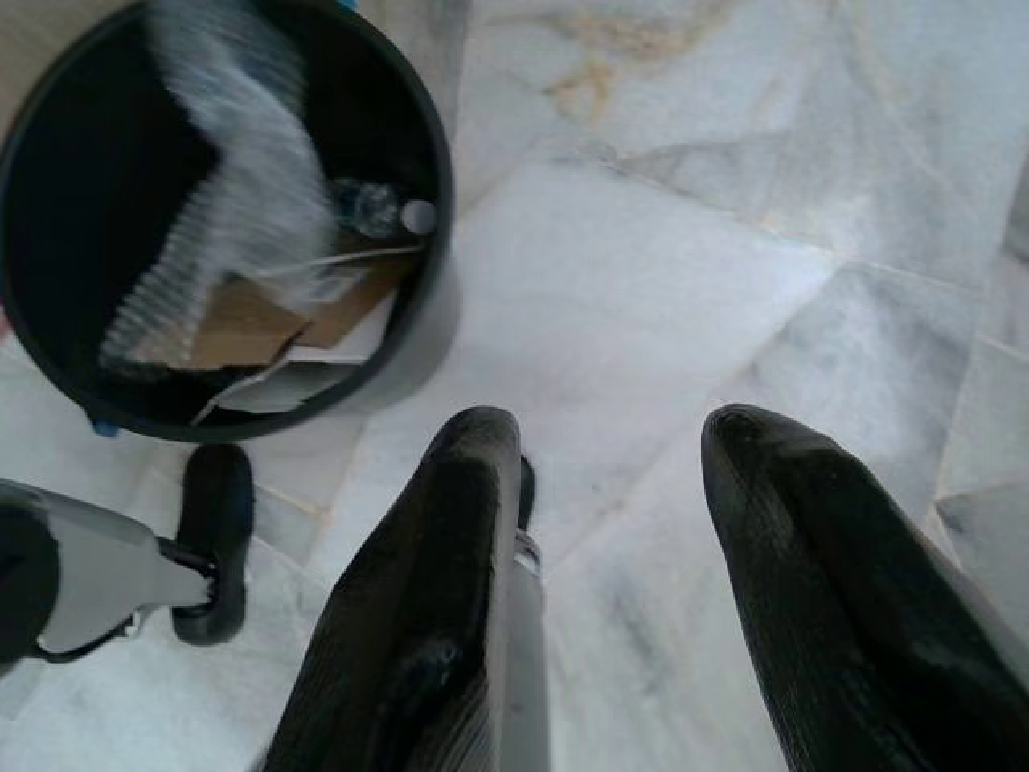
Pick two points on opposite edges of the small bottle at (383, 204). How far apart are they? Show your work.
Actual size: about 4.1 cm
Endpoints: (378, 237), (387, 184)
Size in pixels = sqrt((387 - 378)^2 + (237 - 184)^2) = 54 px
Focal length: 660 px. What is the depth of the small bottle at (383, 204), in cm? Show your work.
Distance = focal length * actual size / size in pixels = 660 * 4.1 / 54 = 50.1 cm
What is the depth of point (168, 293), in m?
0.454
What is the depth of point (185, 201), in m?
0.488
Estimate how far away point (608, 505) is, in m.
0.636
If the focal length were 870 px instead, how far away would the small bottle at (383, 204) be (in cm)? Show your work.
Distance = focal length * actual size / size in pixels = 870 * 4.1 / 54 = 66.1 cm
